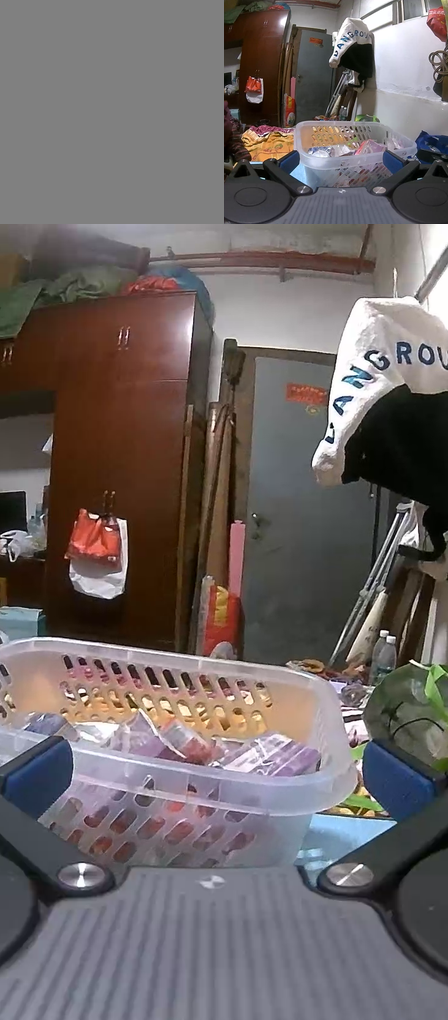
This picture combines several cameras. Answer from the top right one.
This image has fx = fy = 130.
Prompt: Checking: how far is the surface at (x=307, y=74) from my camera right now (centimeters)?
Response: The camera is 250 cm from the surface at (x=307, y=74).

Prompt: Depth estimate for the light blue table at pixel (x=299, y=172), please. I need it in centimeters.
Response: 31 cm from the camera.

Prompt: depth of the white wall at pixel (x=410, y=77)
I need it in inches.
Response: Its depth is about 33 in.

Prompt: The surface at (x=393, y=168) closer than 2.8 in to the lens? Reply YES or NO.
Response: NO

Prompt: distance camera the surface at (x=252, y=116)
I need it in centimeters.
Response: That's 199 cm.

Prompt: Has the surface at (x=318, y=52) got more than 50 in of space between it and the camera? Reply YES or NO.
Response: YES

